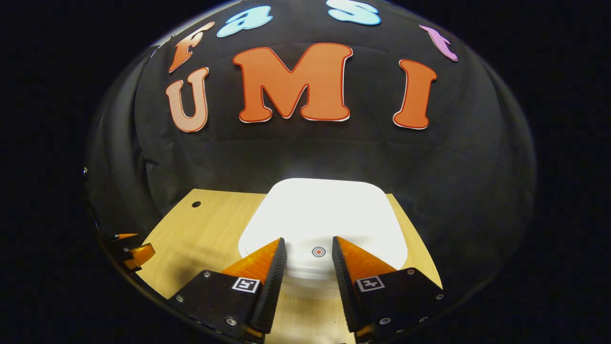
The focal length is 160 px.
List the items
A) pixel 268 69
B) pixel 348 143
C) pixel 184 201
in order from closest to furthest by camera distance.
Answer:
pixel 268 69
pixel 348 143
pixel 184 201

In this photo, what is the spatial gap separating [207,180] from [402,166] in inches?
32.63

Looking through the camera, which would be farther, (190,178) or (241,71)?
(190,178)

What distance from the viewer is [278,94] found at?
357mm

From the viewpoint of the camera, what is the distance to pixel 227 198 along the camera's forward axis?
2.015 ft

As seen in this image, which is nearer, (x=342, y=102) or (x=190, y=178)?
(x=342, y=102)

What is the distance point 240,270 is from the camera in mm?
83

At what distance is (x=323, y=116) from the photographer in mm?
392

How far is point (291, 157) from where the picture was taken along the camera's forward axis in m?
0.49

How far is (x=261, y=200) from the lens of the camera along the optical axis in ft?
1.94

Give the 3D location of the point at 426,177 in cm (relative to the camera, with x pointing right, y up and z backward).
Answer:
(48.1, -0.7, -47.2)

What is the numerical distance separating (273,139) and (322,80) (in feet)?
0.81

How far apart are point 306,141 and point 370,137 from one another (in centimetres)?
19.5

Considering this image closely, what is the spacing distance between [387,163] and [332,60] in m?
0.40

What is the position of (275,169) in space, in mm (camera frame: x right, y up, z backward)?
(-110, 26, -530)

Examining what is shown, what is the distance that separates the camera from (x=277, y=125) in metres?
0.42

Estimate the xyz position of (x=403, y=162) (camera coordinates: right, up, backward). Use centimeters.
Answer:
(33.6, 5.2, -45.6)

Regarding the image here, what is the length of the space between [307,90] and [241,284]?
1.426ft

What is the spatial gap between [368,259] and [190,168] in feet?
2.62

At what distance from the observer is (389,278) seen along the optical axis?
61mm

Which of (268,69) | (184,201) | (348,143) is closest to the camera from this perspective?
(268,69)

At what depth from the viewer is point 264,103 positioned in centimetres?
37.9

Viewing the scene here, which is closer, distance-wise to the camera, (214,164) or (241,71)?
(241,71)
